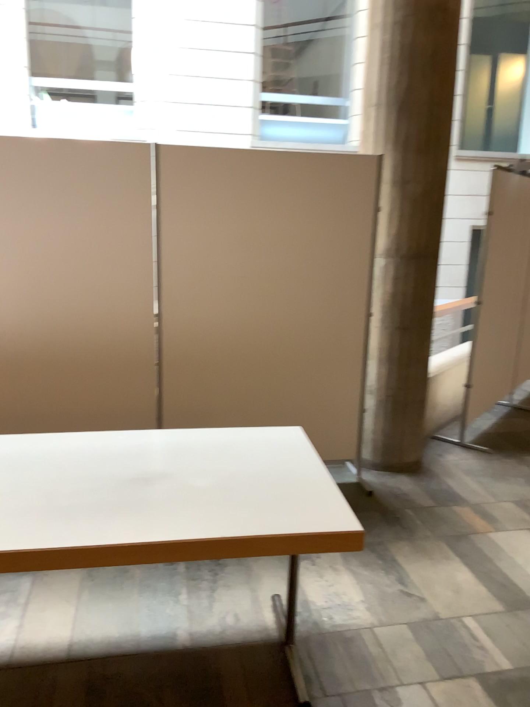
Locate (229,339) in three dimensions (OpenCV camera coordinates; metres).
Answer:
(-0.20, -0.03, 3.33)

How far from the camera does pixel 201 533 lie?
160cm

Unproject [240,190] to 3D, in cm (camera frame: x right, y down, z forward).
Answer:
(-13, -83, 316)

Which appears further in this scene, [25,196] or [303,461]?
[25,196]

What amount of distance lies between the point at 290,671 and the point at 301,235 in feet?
7.00

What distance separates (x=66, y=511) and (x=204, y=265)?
178 centimetres

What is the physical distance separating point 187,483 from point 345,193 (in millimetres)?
2009

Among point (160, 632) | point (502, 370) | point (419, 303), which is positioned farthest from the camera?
point (502, 370)

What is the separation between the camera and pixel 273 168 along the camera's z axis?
316 cm

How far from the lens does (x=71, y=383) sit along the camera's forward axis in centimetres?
321

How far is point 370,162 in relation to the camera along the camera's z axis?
10.7 feet

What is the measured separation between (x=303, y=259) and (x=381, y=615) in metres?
1.84

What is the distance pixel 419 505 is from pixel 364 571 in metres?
0.78

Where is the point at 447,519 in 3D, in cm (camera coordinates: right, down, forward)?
(99, 94, 318)

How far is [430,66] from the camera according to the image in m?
3.29

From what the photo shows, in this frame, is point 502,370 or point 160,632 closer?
point 160,632

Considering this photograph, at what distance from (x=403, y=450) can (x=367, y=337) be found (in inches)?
32.0

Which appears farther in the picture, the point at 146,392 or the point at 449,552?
the point at 146,392

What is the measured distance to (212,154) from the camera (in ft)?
10.1

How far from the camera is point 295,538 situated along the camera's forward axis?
1643 millimetres

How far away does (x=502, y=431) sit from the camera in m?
4.54

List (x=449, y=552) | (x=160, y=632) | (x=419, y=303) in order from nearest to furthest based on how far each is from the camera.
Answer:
(x=160, y=632) → (x=449, y=552) → (x=419, y=303)

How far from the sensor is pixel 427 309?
11.9 ft
